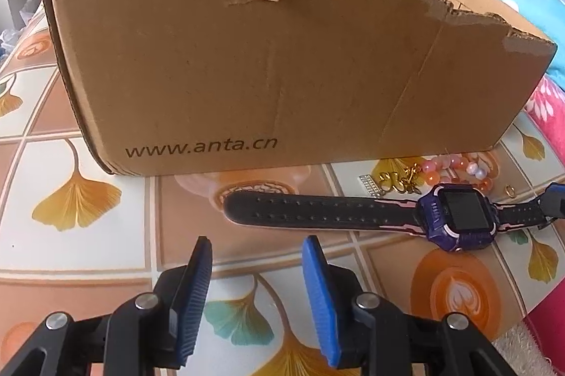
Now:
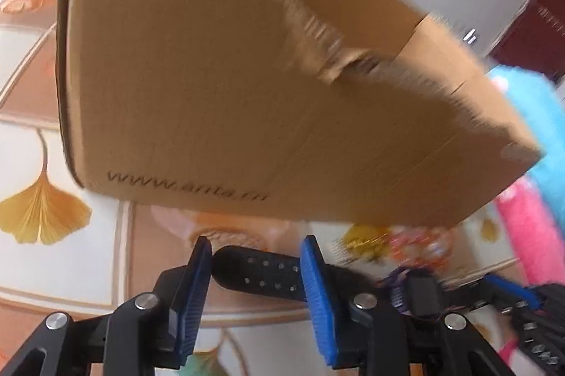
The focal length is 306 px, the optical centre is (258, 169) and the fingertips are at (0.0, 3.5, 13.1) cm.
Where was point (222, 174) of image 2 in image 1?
[225, 126]
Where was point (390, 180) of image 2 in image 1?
[391, 99]
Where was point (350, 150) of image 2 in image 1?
[333, 72]
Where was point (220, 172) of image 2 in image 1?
[223, 124]
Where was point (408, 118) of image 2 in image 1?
[376, 22]
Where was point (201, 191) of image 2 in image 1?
[213, 149]
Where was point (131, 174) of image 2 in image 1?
[146, 145]
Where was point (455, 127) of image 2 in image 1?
[433, 22]
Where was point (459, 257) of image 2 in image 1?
[506, 177]
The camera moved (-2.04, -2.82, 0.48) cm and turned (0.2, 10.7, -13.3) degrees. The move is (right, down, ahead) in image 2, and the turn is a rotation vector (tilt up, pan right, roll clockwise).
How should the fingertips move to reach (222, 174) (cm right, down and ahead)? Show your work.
In image 1: (225, 126)
Lens distortion: small
With the camera's turn undone = (225, 126) rotated by (-0.2, -10.7, 13.3) degrees = (177, 112)
Parallax in y = 112 - 174 = -62 px
Pixels from centre = 112 - 169 = -57 px
Depth = (focal length * move down - pixels from centre * move ahead) / parallax = (306 * (-2.82) - (-57) * 0.48) / (-62) = (-862.92 - (-27.36)) / (-62) = -835.56 / (-62) = 13.5 cm
Right of the camera = (x - centre x) * depth / focal length = (222 - 258) * 13.5 / 306 = -1.6 cm
Down from the camera = (y - centre y) * depth / focal length = (174 - 169) * 13.5 / 306 = 0.2 cm
Offset = (right, down, depth) - fingertips = (-1.6, 0.2, 13.5) - (0.0, 3.5, 13.1) = (-1.6, -3.3, 0.4) cm
Between the fingers? no
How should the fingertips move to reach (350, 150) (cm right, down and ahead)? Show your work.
In image 1: (333, 72)
Lens distortion: small
With the camera's turn undone = (333, 72) rotated by (-0.2, -10.7, 13.3) degrees = (294, 89)
Parallax in y = 89 - 150 = -61 px
Pixels from centre = 89 - 169 = -80 px
Depth = (focal length * move down - pixels from centre * move ahead) / parallax = (306 * (-2.82) - (-80) * 0.48) / (-61) = (-862.92 - (-38.4)) / (-61) = -824.52 / (-61) = 13.5 cm
Right of the camera: about 4.2 cm
Down from the camera: about -0.9 cm
Offset = (right, down, depth) - fingertips = (4.2, -0.9, 13.5) - (0.0, 3.5, 13.1) = (4.2, -4.4, 0.4) cm
Between the fingers? no
